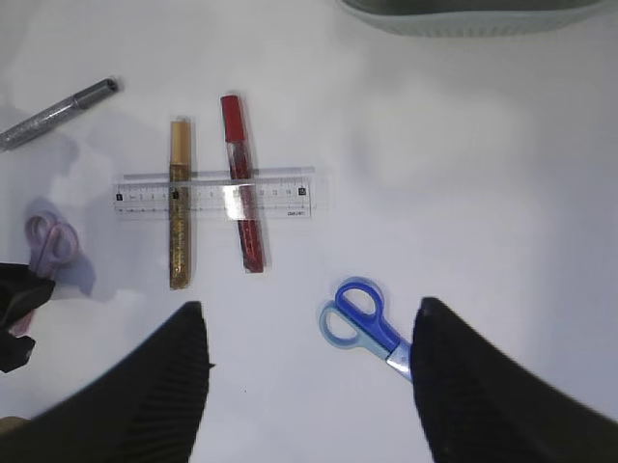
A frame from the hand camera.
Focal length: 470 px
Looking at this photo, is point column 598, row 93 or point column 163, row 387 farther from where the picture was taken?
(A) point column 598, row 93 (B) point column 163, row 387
A

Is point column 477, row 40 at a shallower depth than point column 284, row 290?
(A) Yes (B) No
A

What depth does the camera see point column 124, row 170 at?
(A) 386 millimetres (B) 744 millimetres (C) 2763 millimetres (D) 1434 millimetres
A

